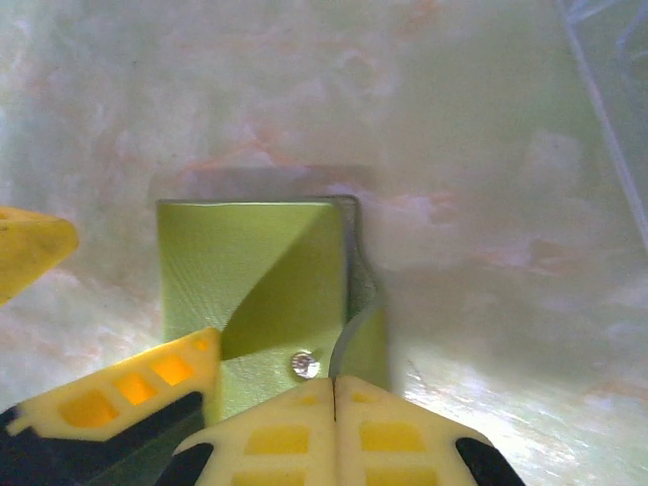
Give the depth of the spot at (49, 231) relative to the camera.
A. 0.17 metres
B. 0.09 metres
A
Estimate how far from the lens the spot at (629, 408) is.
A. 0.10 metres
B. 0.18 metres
A
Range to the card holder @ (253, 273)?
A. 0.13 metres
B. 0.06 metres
A
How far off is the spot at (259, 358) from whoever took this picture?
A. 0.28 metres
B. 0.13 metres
B
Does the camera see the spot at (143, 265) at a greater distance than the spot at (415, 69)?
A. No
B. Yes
B
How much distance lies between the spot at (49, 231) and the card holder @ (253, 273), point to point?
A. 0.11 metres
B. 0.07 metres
A
